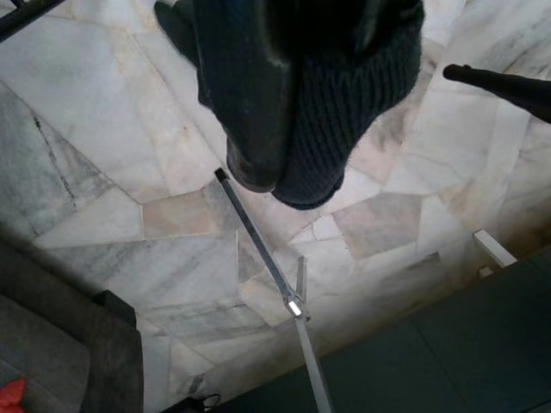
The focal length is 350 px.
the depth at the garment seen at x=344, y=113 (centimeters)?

Around 5.5 centimeters

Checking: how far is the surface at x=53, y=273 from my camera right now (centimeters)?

Around 89.5 centimeters

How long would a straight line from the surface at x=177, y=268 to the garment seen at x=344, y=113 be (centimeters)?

Around 101.8 centimeters

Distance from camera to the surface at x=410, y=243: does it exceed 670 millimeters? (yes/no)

Yes

